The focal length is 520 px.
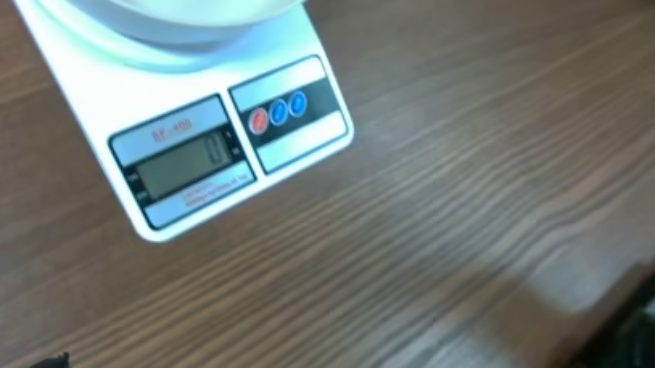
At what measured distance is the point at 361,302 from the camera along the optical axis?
1.139 ft

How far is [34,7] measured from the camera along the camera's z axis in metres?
0.260

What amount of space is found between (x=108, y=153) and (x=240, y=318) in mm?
120

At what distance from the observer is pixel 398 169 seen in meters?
0.376

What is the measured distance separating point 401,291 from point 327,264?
6.2cm

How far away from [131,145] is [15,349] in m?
0.116

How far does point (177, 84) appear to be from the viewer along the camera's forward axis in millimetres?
288

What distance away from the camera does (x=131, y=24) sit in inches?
8.82

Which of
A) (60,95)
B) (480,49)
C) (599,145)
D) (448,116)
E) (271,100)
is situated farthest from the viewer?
(599,145)

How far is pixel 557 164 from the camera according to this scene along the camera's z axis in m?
0.457

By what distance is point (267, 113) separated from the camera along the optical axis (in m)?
0.315

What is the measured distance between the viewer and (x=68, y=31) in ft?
0.850

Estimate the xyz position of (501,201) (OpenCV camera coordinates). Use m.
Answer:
(0.140, 0.015, 0.420)

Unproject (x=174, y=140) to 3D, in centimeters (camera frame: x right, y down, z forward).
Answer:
(-8.3, -2.3, 28.5)

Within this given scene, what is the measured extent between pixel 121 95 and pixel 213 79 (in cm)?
5.1

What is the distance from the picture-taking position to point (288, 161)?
322mm

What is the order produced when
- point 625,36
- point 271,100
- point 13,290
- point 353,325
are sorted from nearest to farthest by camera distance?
point 13,290 → point 271,100 → point 353,325 → point 625,36

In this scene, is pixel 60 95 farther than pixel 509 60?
No

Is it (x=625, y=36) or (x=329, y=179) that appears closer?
(x=329, y=179)

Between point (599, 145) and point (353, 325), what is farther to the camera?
point (599, 145)

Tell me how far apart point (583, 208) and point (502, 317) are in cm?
13.8

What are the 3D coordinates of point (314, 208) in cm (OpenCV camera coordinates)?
(-0.8, 1.6, 34.1)

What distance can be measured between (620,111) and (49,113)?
1.622 feet
